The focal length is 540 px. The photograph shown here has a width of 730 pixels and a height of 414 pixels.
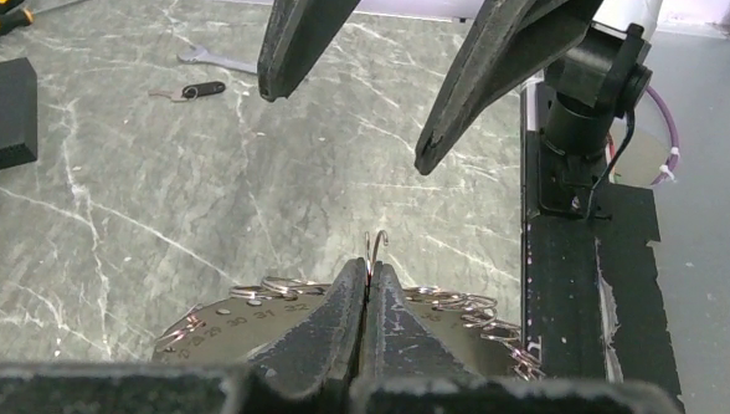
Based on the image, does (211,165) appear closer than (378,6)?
Yes

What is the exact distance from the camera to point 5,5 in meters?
0.742

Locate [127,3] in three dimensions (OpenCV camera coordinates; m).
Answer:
(-0.333, -0.286, 0.767)

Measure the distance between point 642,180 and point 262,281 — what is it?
1.263 ft

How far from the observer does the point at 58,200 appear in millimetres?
534

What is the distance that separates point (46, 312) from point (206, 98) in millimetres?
286

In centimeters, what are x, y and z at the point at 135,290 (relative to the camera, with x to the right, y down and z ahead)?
(-19.4, 7.1, 46.5)

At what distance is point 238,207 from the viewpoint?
522 mm

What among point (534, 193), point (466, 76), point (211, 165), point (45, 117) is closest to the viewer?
point (466, 76)

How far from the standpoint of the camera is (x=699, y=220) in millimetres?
495

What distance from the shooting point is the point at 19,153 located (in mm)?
556

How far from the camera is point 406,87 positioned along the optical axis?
637mm

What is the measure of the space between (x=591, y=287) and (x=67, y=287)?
0.450 m

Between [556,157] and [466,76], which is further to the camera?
[556,157]

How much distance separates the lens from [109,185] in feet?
1.783

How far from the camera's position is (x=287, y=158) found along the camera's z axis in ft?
1.851

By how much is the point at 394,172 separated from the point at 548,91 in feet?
0.712

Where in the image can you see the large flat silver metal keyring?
(224,323)
